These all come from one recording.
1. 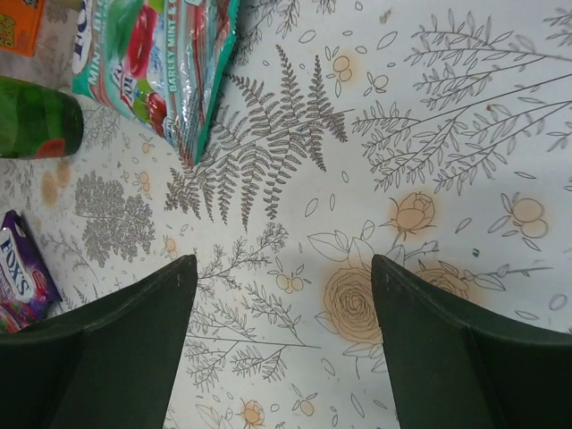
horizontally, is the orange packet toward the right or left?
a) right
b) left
b

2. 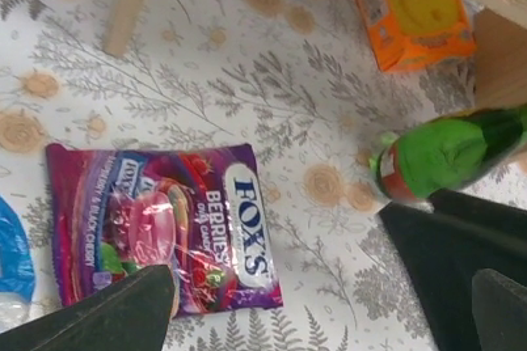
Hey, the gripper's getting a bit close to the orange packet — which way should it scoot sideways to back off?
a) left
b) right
a

